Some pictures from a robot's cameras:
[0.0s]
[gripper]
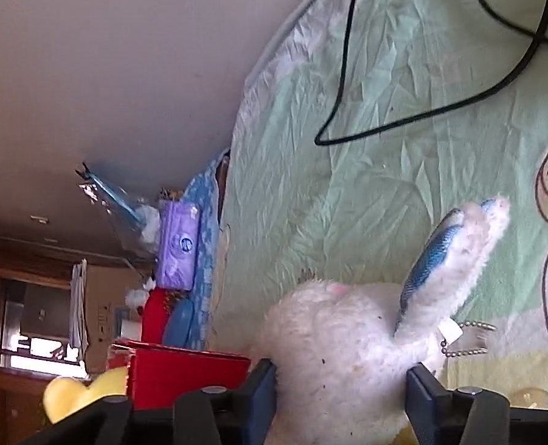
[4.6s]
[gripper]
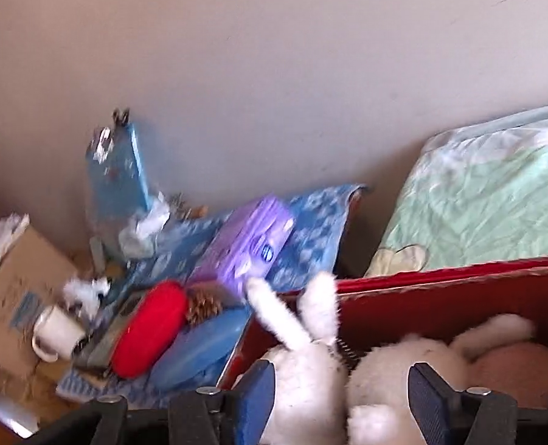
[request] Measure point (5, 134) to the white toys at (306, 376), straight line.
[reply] 141.2 cm
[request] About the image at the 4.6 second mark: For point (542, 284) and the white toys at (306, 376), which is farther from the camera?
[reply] the white toys at (306, 376)
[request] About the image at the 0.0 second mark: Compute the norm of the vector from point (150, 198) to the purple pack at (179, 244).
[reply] 41.6 cm
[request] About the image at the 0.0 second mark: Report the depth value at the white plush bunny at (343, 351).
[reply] 12.0 cm
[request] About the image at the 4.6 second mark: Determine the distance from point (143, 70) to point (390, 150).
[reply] 47.4 cm
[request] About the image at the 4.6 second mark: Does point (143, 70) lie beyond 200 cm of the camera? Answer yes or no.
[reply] no
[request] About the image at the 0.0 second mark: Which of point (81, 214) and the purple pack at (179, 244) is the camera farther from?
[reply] point (81, 214)
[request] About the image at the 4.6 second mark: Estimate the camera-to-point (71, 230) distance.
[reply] 147.7 cm
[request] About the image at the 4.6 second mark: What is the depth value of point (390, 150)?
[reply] 66.5 cm
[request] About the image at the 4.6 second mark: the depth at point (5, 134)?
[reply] 126.7 cm
